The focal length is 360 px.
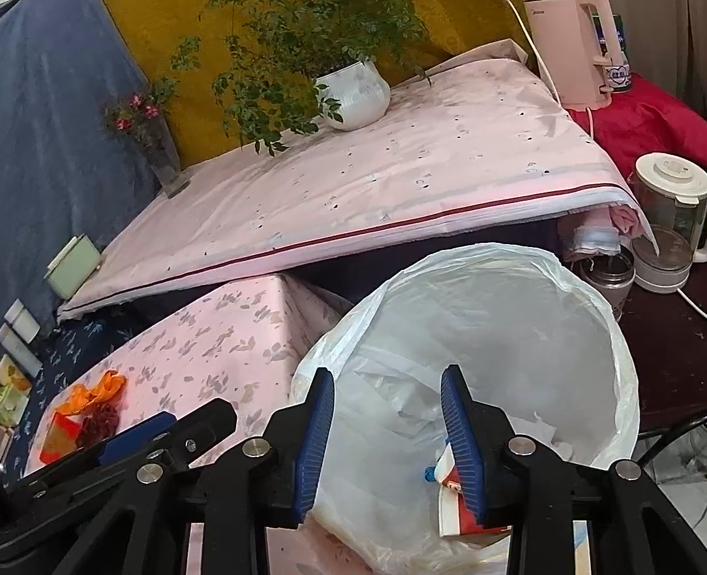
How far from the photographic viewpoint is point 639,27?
51.3 cm

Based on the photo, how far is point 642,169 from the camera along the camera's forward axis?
40.9 cm

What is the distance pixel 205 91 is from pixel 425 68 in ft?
2.309

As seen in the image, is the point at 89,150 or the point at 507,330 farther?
the point at 89,150

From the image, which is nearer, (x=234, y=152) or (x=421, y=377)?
(x=421, y=377)

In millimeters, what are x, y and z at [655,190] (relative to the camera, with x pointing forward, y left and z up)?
(381, -438, 145)

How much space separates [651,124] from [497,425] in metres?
0.716

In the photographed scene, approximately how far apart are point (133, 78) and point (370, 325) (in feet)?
4.091

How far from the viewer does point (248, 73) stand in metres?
0.670

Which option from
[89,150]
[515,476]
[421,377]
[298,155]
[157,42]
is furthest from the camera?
[89,150]

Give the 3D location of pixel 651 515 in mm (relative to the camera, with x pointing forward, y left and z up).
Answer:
(45, -60, -48)

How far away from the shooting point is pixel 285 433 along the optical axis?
8.9 cm

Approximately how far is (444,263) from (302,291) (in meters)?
0.253

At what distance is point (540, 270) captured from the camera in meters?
0.262

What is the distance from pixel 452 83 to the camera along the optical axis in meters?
0.735

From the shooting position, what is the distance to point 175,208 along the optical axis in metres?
0.947

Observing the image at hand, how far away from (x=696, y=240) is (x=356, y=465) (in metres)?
0.639

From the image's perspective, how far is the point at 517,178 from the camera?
33.5 cm

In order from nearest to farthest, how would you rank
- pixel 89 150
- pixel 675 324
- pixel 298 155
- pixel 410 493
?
pixel 410 493 < pixel 675 324 < pixel 298 155 < pixel 89 150

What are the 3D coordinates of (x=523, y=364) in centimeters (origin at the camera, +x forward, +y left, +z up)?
(34.0, -17.4, -8.0)

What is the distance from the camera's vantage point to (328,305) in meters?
0.568

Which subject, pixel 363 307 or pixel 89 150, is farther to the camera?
pixel 89 150

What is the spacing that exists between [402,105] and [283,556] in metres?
0.830
